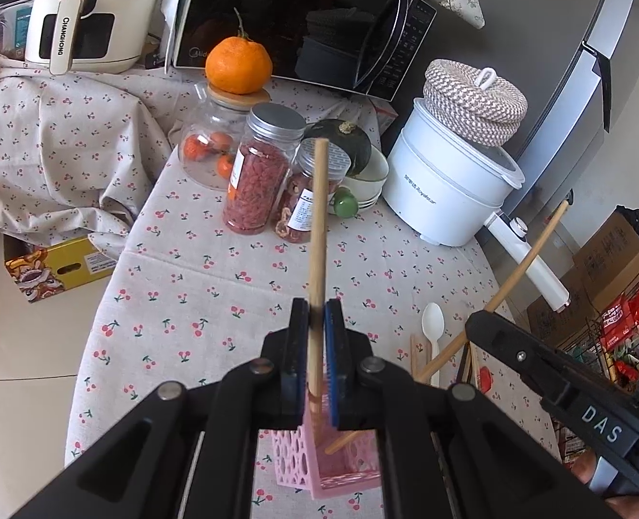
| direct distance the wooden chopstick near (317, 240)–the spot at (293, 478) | 6.3 inches. |
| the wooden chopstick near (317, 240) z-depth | 5.5 inches. |
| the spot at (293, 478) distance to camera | 6.2 inches. |
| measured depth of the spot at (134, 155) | 15.0 inches. |
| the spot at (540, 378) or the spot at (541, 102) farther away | The spot at (541, 102). |
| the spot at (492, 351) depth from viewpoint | 5.1 inches. |
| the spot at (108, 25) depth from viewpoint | 9.6 inches. |
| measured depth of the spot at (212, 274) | 11.6 inches. |
